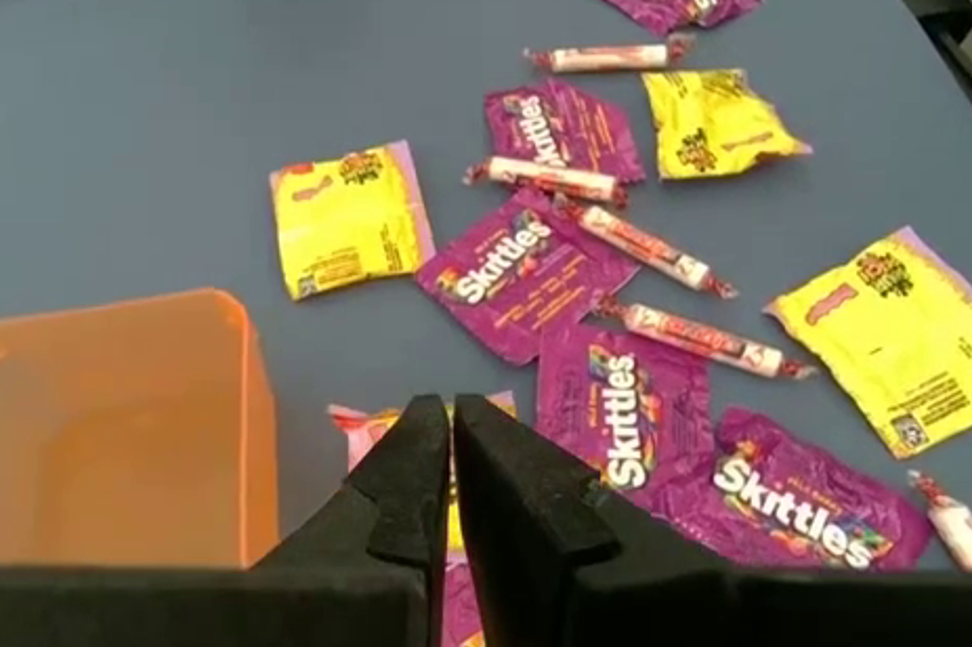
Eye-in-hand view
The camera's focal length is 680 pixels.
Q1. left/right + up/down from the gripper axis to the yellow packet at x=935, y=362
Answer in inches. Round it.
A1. right: 8; down: 2

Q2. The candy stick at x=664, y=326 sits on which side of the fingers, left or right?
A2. right

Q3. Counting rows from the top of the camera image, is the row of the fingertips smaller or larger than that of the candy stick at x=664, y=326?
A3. Larger.

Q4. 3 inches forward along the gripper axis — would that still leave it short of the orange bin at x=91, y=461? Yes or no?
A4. Yes.

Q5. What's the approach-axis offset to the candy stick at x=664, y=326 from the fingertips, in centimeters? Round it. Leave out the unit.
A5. 18

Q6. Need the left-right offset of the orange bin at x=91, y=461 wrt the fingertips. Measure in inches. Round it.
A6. left: 6

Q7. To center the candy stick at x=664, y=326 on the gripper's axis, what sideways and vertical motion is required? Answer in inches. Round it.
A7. right: 4; down: 2

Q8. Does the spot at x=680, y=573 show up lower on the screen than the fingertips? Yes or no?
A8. Yes.

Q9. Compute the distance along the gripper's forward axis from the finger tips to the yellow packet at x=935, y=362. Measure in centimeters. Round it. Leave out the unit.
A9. 16

